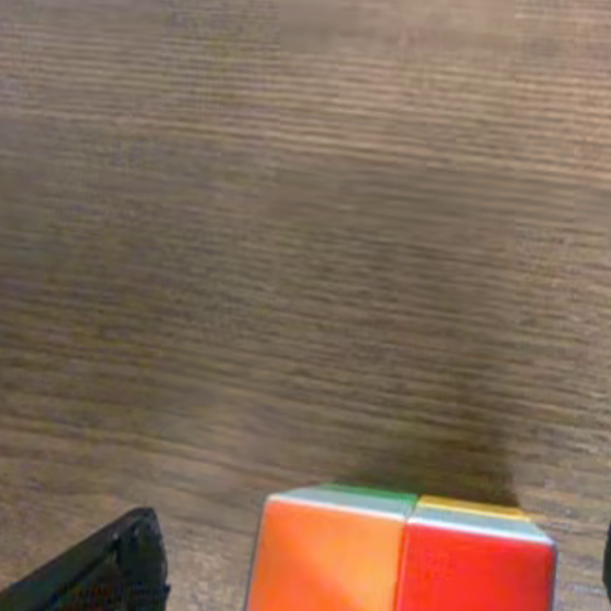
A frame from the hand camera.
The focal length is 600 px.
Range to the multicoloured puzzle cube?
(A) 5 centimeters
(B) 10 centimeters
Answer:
(B) 10 centimeters
